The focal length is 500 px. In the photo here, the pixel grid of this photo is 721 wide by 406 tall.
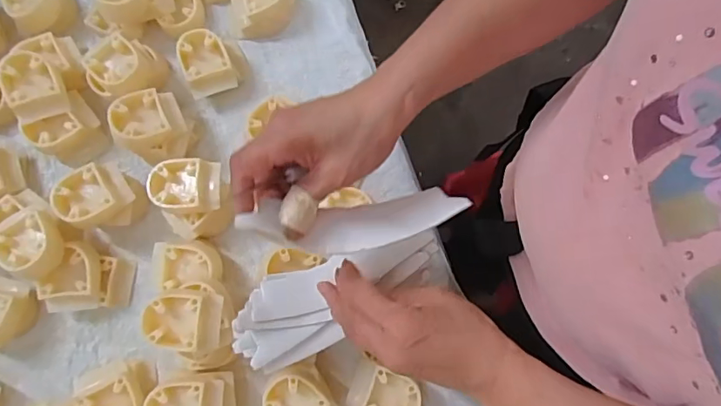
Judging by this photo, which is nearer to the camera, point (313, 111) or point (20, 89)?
point (313, 111)

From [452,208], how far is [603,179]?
0.111 metres

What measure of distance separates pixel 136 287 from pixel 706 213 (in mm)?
471

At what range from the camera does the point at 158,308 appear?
40.8 centimetres

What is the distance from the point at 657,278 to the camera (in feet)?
0.752

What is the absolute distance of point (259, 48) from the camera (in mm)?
537

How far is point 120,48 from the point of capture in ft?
1.576

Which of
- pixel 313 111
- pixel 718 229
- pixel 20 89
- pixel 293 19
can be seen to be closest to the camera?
pixel 718 229

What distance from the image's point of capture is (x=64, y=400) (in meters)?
0.460

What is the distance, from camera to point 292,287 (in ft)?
1.293

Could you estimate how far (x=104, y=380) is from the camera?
44.8 cm

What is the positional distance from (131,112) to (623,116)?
1.343 feet

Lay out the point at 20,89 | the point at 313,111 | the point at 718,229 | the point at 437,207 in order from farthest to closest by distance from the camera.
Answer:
the point at 20,89 > the point at 437,207 > the point at 313,111 > the point at 718,229

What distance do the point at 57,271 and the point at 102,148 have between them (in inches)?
5.10

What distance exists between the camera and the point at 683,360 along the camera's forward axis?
22.9 centimetres

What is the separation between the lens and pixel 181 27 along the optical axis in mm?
514

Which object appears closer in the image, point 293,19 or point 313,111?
point 313,111

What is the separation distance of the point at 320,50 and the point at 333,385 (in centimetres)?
33.8

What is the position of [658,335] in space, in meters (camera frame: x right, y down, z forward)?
(0.144, 0.064, 0.244)

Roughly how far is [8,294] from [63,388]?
0.099m

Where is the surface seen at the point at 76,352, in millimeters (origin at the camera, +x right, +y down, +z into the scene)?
(-269, 141, 476)

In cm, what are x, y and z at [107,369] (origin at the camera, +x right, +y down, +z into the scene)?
(-22.9, 15.1, 45.5)

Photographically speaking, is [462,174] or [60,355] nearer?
[60,355]
